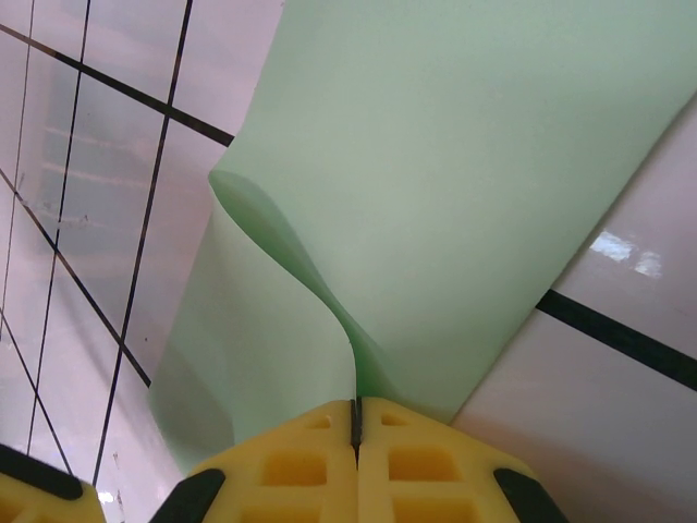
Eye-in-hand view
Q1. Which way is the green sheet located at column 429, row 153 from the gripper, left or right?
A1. Right.

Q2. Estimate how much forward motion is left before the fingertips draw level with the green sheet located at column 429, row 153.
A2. Approximately 0.8 in.

